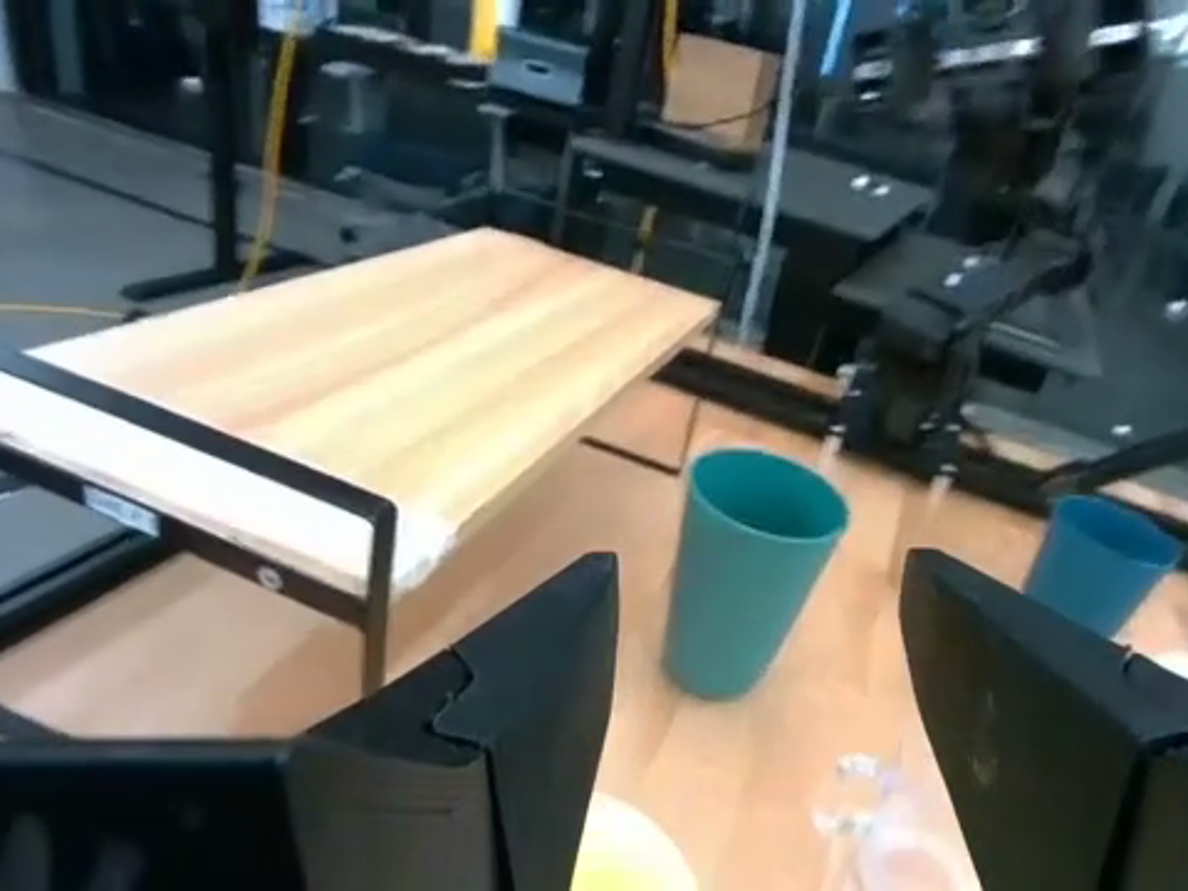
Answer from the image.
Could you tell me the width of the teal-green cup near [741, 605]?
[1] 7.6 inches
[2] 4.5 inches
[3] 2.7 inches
3

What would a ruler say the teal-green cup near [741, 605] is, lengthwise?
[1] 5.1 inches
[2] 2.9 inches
1

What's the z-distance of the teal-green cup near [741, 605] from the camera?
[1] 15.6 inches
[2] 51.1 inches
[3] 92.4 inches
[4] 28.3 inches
1

